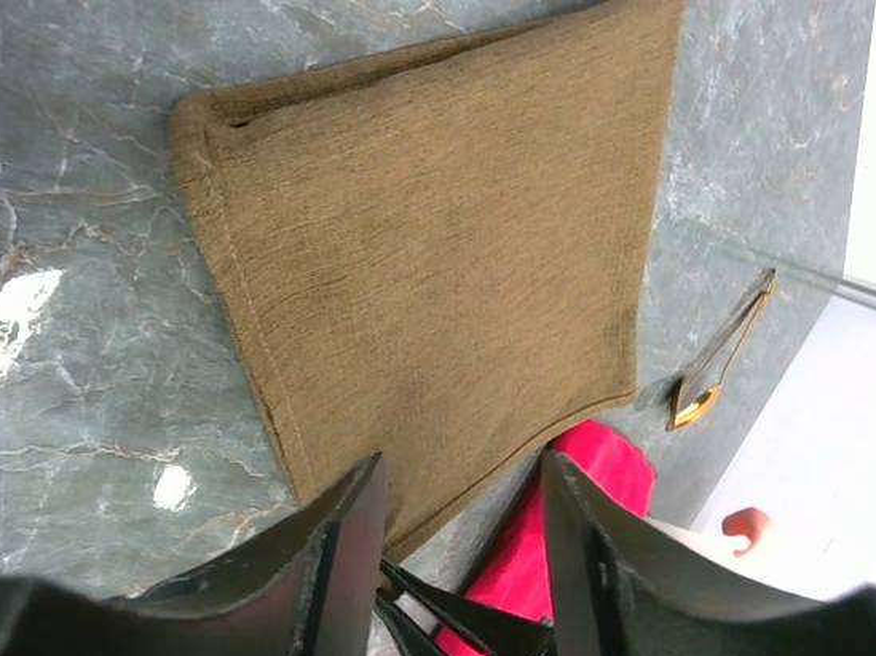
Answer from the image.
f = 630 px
| the red cloth at [511, 583] offset from the gripper tips along pointing direction | 0.084 m. |
| lateral correction for the red cloth at [511, 583] | Right. |
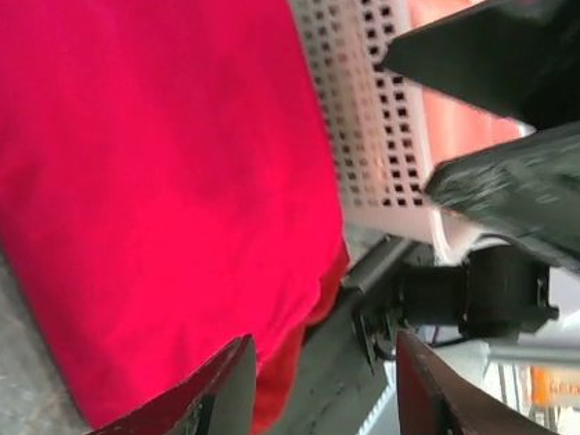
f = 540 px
| the red cloth at [123, 89] offset from the gripper tips along pointing direction | 0.136 m. |
| lateral correction for the red cloth at [123, 89] | Left. |
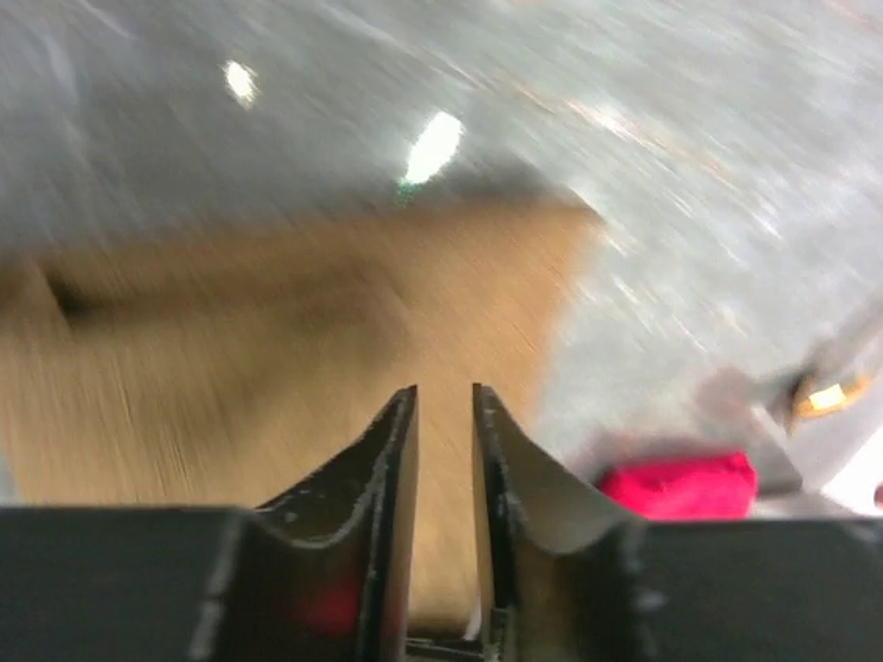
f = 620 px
| the red cloth at [703, 489] offset from the gripper tips along pointing direction | 0.086 m. |
| lateral correction for the red cloth at [703, 489] | Right. |
